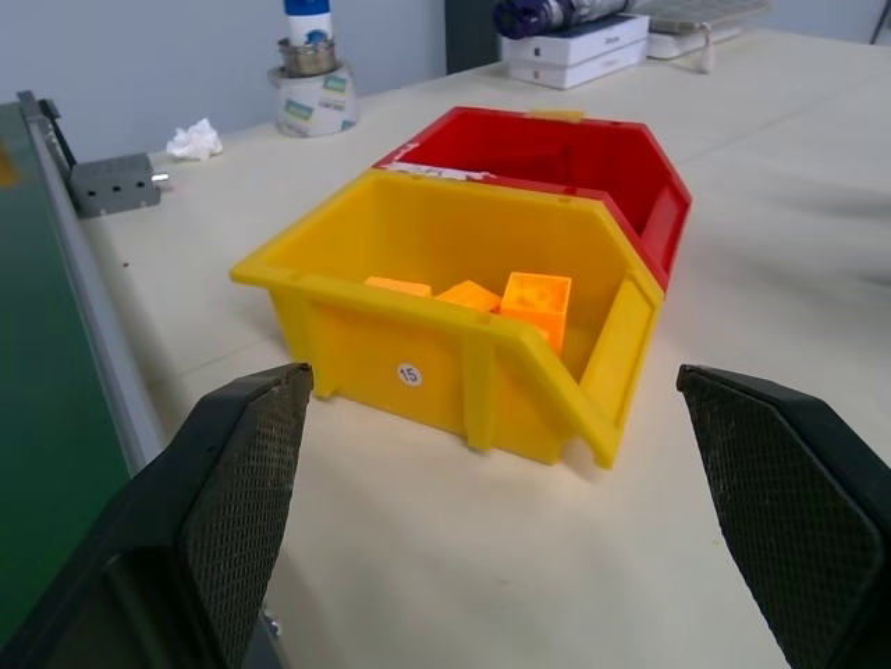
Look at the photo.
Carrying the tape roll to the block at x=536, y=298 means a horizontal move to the right in the frame.
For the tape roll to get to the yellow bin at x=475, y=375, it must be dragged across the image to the right.
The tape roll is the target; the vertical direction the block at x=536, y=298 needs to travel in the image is up.
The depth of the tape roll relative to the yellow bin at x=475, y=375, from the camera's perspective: farther.
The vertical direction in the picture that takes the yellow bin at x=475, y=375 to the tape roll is up.
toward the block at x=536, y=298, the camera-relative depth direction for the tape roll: closer
